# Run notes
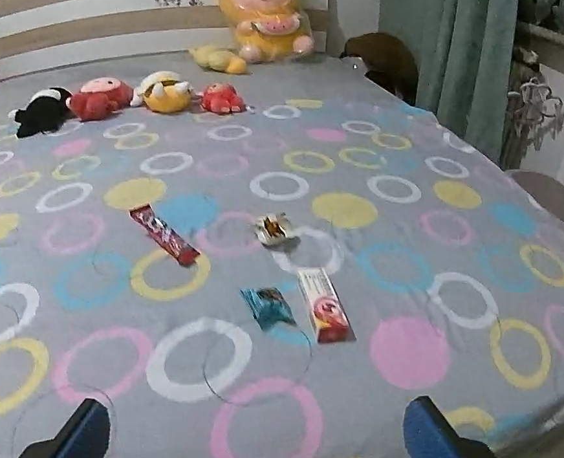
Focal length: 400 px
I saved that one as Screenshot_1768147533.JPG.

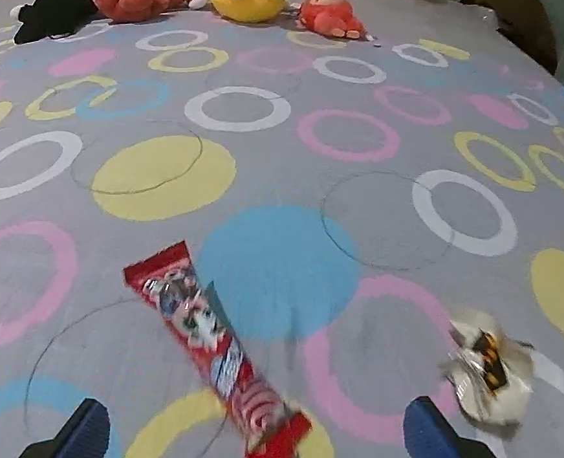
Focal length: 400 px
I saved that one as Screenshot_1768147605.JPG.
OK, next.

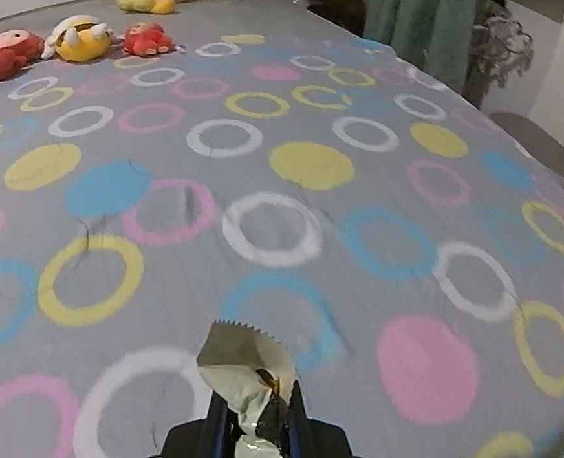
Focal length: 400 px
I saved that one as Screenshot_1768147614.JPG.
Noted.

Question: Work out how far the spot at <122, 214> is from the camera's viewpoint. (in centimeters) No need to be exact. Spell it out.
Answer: Thirty-nine centimetres

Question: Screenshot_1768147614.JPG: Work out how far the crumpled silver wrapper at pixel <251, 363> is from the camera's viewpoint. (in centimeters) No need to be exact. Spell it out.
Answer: Ten centimetres

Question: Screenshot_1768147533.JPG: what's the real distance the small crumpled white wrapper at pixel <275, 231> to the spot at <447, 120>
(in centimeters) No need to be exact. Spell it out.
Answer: One hundred eleven centimetres

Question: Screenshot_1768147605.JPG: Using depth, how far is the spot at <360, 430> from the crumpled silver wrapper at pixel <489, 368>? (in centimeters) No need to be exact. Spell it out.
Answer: Eight centimetres

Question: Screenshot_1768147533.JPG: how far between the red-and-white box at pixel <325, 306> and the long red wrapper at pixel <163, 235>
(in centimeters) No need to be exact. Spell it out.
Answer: Twenty-four centimetres

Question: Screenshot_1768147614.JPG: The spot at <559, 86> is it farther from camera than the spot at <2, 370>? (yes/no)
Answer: Yes

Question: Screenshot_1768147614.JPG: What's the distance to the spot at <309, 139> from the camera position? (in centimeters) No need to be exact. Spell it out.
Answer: Fifty-six centimetres

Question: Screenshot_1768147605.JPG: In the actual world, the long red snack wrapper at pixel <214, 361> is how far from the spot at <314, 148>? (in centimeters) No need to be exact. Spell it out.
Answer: Twenty-three centimetres

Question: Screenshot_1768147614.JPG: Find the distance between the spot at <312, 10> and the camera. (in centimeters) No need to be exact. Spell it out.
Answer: One hundred fifty centimetres

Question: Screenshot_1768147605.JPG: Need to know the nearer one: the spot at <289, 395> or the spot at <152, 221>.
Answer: The spot at <289, 395>

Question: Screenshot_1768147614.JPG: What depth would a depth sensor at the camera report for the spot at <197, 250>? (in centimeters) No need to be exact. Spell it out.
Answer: Thirty-seven centimetres

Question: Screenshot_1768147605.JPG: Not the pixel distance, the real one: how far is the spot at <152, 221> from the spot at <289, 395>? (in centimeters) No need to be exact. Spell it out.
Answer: Fifteen centimetres

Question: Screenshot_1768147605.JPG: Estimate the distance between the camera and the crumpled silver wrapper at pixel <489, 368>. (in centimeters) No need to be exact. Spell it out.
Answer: Nineteen centimetres

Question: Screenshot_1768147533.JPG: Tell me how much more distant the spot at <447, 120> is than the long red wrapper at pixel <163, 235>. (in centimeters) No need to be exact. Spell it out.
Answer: Eighty-five centimetres

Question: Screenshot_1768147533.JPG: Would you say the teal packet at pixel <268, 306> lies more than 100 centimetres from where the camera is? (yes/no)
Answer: No

